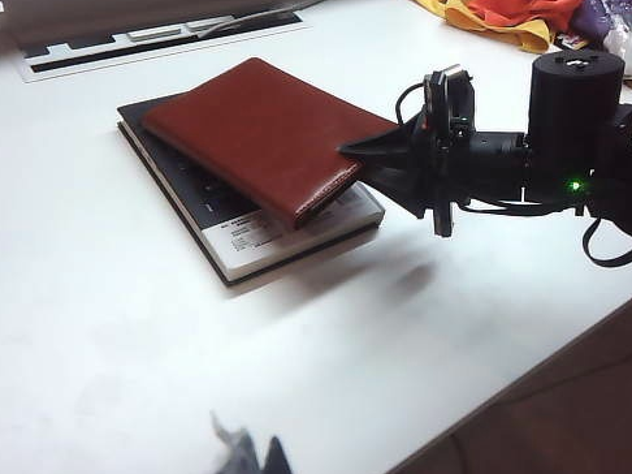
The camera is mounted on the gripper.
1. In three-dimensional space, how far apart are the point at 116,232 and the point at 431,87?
303 mm
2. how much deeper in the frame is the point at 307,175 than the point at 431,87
70 mm
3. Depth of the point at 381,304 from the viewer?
529 mm
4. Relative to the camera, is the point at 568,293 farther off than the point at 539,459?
no
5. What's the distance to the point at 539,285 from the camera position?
574 mm
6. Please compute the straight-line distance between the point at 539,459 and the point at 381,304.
953 mm
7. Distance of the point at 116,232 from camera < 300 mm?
no
